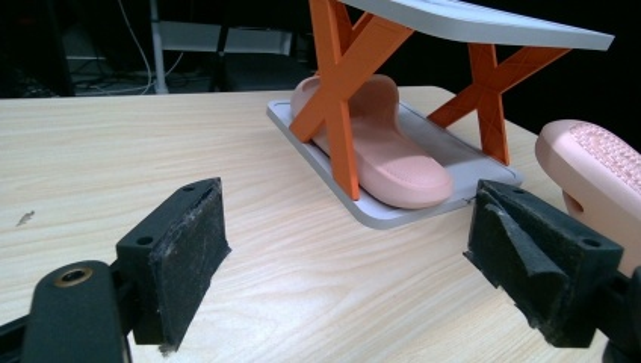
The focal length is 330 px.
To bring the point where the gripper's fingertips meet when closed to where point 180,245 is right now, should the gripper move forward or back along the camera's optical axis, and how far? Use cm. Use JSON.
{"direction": "back", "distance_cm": 4.1}

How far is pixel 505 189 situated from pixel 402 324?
159 millimetres

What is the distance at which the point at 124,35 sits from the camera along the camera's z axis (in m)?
1.875

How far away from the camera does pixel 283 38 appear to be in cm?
200.5

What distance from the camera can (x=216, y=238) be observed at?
0.306ft

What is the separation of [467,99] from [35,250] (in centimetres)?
47.7

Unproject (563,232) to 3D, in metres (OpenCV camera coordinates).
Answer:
(0.051, 0.011, 0.069)

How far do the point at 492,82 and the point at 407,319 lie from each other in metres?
0.331

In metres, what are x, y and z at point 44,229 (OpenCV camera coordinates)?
(-0.195, 0.034, 0.230)

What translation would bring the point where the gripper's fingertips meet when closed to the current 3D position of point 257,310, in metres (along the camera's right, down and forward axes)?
(-0.049, 0.075, 0.094)

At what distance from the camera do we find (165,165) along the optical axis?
1.035ft

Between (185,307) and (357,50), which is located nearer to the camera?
(185,307)

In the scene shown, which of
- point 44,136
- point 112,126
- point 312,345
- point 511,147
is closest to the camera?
point 312,345

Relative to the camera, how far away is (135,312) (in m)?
0.066

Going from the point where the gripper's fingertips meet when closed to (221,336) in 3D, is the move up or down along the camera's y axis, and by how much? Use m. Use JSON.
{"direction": "down", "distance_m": 0.083}

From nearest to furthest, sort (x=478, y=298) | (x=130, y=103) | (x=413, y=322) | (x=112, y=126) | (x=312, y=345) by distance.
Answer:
(x=312, y=345), (x=413, y=322), (x=478, y=298), (x=112, y=126), (x=130, y=103)

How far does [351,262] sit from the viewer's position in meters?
0.255

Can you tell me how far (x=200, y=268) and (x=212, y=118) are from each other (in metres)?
0.356

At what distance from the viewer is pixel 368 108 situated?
0.393 meters

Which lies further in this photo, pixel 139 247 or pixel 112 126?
pixel 112 126

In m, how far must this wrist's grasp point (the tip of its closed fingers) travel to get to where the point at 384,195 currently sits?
0.190

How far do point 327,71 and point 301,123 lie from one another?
0.074 meters

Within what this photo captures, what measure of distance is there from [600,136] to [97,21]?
7.481 feet

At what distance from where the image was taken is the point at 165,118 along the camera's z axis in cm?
39.1

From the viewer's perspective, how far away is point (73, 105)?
1.245ft

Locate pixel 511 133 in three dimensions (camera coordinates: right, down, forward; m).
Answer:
(0.324, -0.081, 0.553)

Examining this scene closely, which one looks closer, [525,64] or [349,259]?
[349,259]
